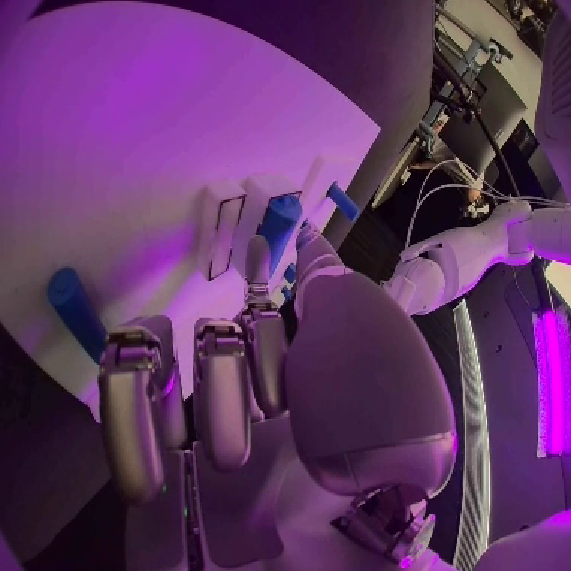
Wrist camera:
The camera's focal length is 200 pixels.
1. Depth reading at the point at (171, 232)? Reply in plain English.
In camera coordinates, the point at (171, 232) has a depth of 99 mm.
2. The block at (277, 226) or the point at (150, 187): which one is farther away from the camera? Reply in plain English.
From the camera's viewpoint, the farther of the block at (277, 226) and the point at (150, 187) is the block at (277, 226).
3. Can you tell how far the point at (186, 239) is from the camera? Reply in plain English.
The camera depth at the point at (186, 239) is 112 mm.
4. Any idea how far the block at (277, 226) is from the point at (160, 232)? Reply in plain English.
As the crow flies, the block at (277, 226) to the point at (160, 232) is 72 mm.
